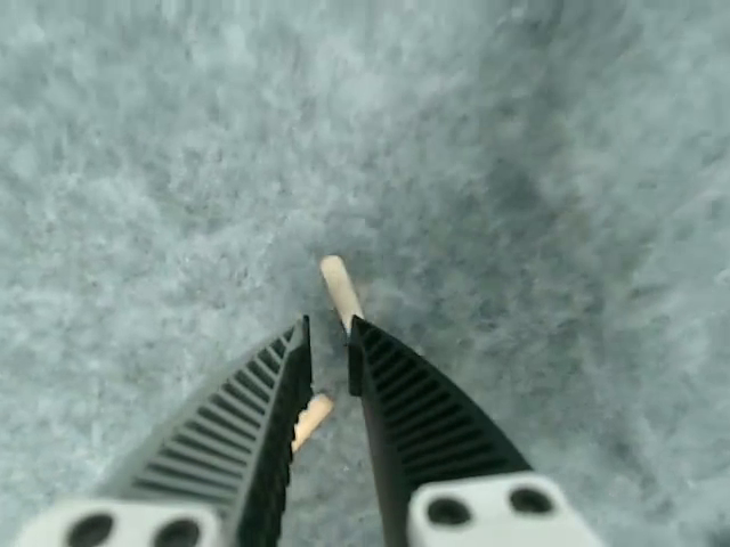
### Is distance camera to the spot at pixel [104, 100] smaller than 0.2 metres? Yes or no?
Yes

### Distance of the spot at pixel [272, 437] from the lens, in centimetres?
9.4 centimetres

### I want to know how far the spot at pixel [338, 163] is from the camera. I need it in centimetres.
12.2 centimetres

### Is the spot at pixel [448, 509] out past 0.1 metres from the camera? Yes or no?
No

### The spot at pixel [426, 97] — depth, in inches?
4.7 inches

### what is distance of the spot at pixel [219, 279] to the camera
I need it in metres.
0.128 metres

